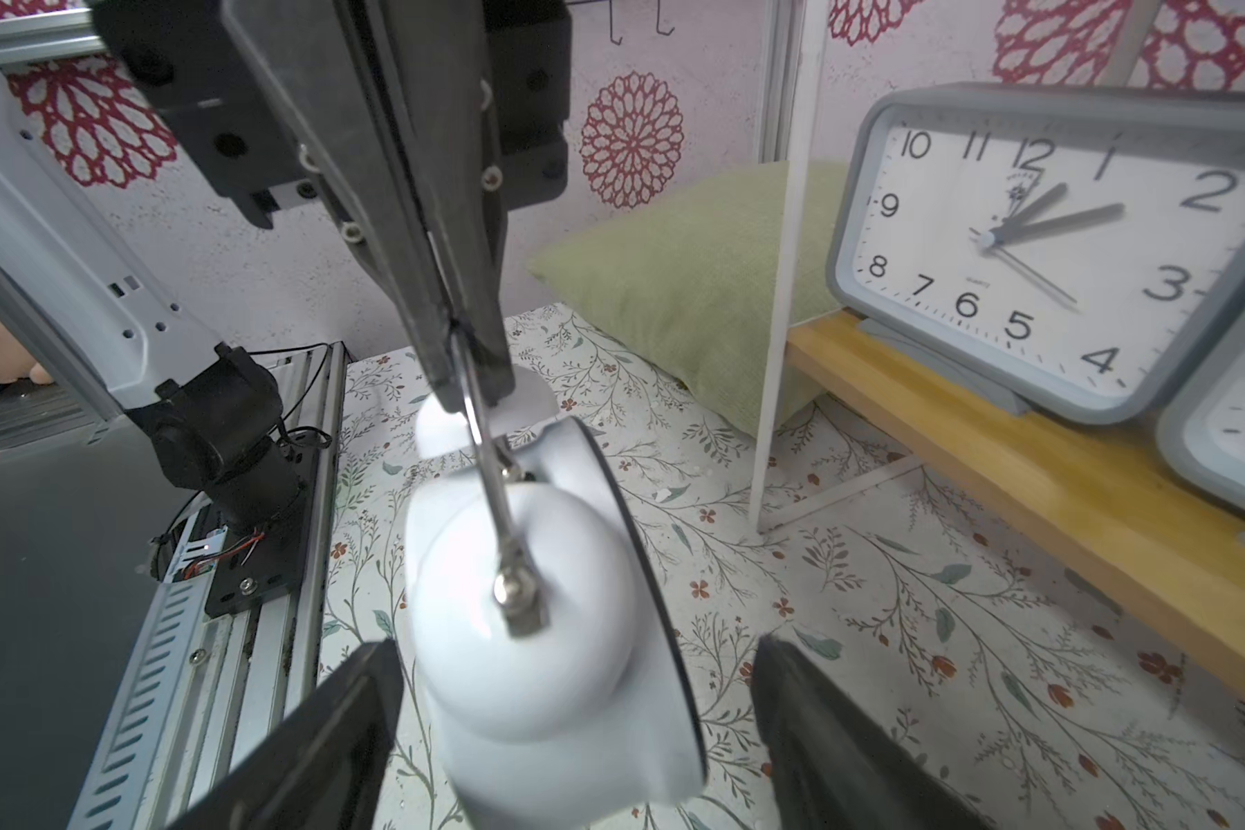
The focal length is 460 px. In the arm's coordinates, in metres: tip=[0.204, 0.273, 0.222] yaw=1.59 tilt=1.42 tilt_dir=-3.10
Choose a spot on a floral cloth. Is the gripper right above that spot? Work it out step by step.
Floral cloth: pixel (1044, 704)
Going straight down, the gripper lands: below the picture
Offset right in the picture ≈ 0.230 m
Offset up in the picture ≈ 0.073 m
Picture right, in the arm's axes = (cos(yaw), sin(yaw)) = (cos(1.59), sin(1.59)) = (-0.019, 1.000)
Picture up, in the arm's axes = (-sin(yaw), cos(yaw)) = (-1.000, -0.019)
Move = offset right * picture right + offset up * picture up = 0.230 * (-0.019, 1.000) + 0.073 * (-1.000, -0.019) = (-0.077, 0.229) m
Target = tip + move = (0.204, 0.273) + (-0.077, 0.229) = (0.127, 0.502) m
Distance to move = sqrt((-0.077)^2 + 0.229^2) = 0.242 m
Lined up (within 0.02 m)? 0.242 >= 0.02, so no
